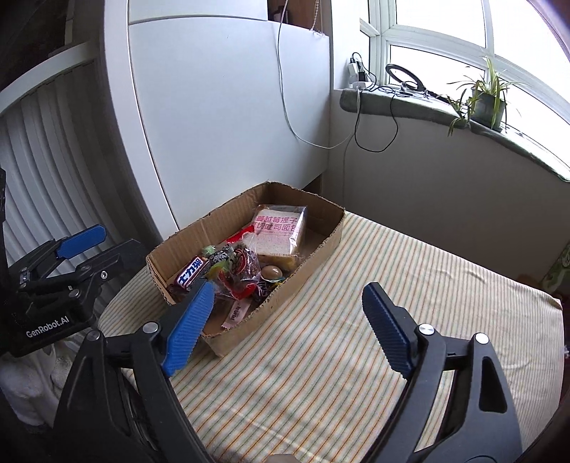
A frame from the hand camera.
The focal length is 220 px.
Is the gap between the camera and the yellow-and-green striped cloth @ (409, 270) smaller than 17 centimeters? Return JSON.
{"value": false}
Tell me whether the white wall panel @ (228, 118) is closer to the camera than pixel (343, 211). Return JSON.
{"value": false}
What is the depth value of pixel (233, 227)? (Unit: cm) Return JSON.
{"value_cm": 37.4}
